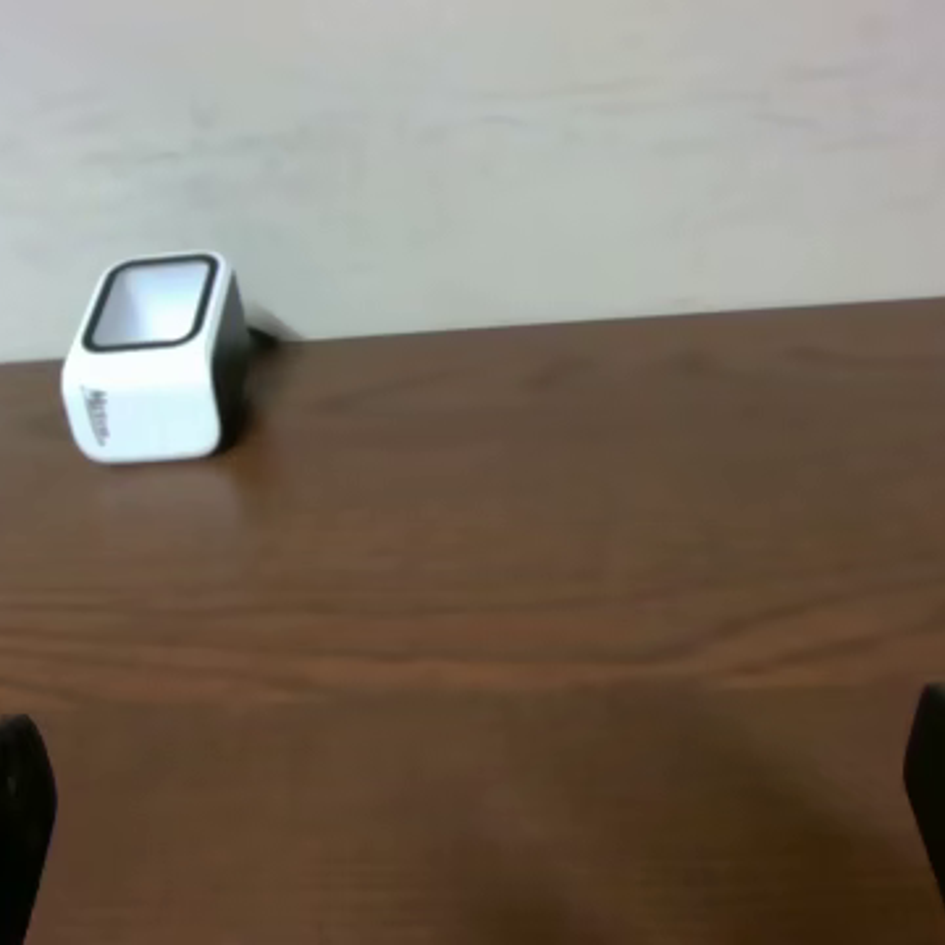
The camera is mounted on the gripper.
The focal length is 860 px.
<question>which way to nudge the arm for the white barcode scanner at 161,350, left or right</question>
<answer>left</answer>
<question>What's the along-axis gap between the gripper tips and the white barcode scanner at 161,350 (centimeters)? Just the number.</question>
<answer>38.0</answer>
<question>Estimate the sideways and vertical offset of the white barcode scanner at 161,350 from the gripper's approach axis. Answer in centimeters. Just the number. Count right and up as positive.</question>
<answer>-16.7, -6.4</answer>
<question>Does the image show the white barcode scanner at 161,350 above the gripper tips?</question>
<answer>yes</answer>
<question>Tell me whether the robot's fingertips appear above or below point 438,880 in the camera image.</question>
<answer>above</answer>
